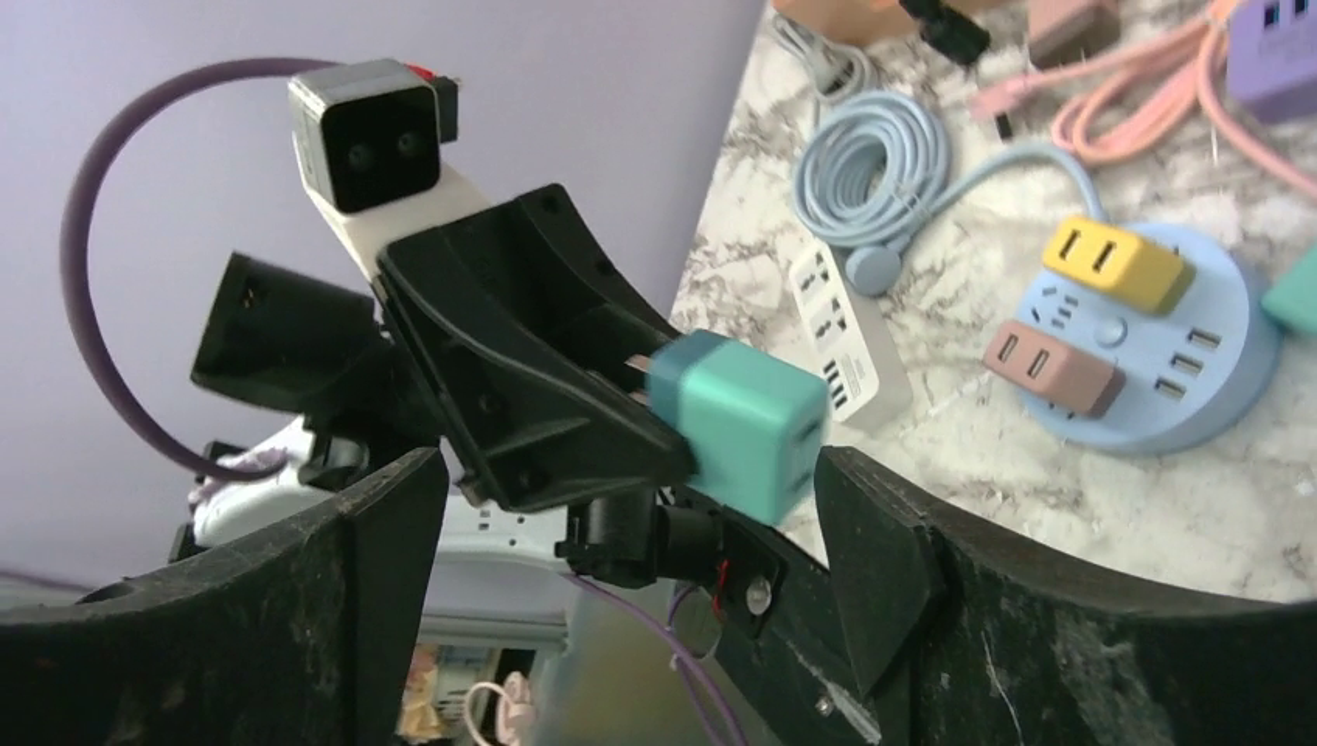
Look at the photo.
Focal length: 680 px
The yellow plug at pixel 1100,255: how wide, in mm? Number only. 26
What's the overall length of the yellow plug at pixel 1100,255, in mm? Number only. 58
